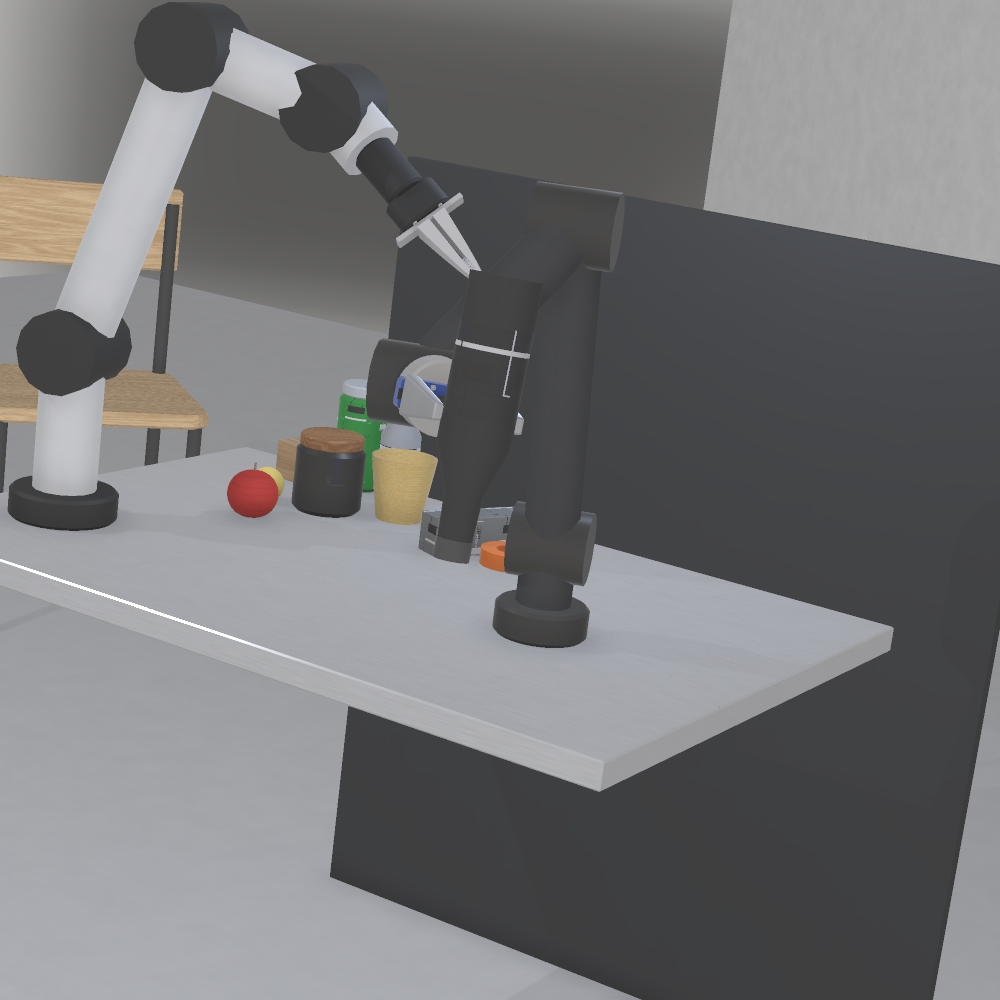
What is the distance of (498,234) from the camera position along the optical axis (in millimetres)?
3172

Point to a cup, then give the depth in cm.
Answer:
(401, 484), 273.3 cm

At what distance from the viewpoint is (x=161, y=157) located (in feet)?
8.06

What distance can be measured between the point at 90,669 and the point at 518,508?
2.14m

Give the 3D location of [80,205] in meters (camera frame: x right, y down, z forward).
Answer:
(-0.865, -0.608, 4.655)

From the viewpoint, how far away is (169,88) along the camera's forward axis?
7.920ft

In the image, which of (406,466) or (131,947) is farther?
(131,947)

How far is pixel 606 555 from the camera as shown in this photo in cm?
272.8

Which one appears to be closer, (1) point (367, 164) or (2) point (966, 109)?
(1) point (367, 164)

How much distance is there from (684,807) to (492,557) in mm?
697

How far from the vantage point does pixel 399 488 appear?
8.973 ft

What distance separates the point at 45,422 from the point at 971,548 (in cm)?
116.0

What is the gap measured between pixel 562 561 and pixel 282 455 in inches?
26.92

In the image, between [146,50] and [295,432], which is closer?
[146,50]

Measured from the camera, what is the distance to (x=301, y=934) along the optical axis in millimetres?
3295

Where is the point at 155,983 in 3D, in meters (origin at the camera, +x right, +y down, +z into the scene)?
(-0.472, 0.663, 3.092)

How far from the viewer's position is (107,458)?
5.92m

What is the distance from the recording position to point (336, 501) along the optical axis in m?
2.74
